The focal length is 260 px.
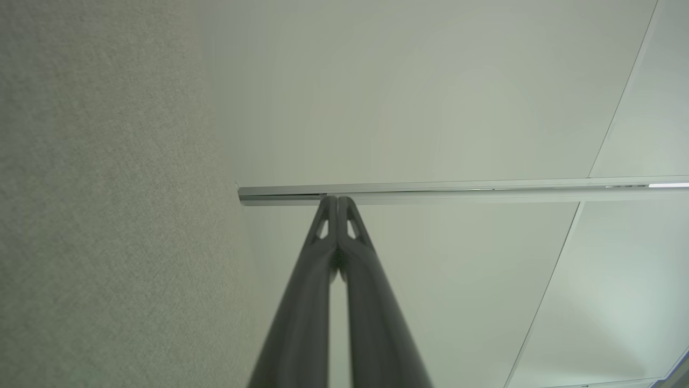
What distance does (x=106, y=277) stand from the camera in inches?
6.68

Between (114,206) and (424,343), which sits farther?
(424,343)

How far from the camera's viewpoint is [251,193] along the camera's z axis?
76.6 centimetres

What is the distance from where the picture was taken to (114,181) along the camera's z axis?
7.13 inches

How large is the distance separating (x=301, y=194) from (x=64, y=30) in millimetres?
639

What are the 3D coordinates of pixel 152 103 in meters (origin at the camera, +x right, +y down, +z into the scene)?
(-0.169, -0.070, 0.226)

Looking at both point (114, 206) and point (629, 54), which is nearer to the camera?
point (114, 206)

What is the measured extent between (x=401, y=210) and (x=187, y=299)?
2.076 feet

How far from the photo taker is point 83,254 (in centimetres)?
15.5

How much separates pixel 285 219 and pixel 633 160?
1.008 metres

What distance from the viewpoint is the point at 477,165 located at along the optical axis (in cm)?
73.2

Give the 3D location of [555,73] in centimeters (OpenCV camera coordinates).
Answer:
(50.6, -26.3, 61.6)

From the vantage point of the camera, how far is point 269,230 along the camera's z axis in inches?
32.50

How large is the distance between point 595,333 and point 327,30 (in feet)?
4.517

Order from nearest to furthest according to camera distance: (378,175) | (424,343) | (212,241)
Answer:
(212,241)
(378,175)
(424,343)

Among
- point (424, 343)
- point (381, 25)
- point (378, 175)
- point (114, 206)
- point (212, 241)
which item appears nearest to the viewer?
point (114, 206)

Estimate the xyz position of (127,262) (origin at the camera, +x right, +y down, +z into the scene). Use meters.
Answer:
(-0.160, 0.059, 0.188)

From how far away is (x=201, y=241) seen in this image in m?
0.290

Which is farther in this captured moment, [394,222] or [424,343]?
[424,343]

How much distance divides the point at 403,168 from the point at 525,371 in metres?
1.023

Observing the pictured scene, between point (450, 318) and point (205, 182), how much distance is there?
3.275ft

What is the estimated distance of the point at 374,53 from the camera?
0.612 m

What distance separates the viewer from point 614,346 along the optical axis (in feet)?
3.103
